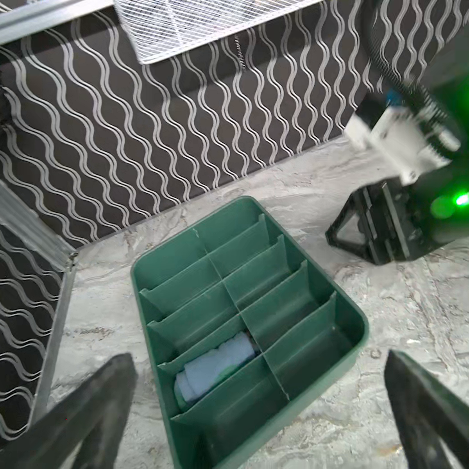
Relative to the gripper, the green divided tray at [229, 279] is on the left.
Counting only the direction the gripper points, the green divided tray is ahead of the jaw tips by 26.5 centimetres.
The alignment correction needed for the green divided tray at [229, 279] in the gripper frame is 4.5 centimetres left and 17.1 centimetres down.
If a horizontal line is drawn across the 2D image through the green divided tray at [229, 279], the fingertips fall below it.
